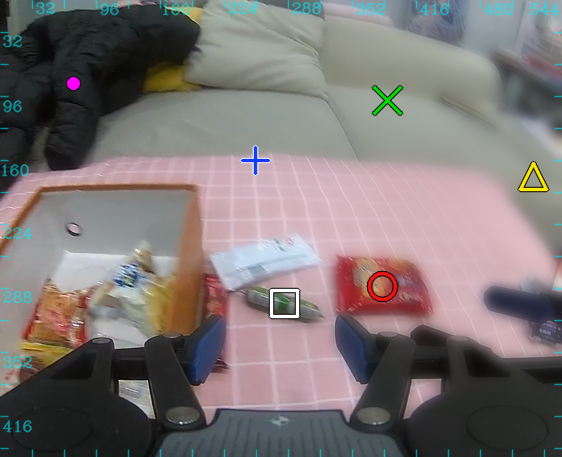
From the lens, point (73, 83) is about 0.554 meters away.
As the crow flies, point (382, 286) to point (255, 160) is 0.362 meters.
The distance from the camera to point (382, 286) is 0.377 meters.
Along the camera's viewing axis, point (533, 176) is 0.815 meters out.
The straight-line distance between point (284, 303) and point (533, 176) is 0.977 meters.
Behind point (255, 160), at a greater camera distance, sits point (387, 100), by 0.407 meters.
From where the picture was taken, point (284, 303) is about 0.349 meters away.
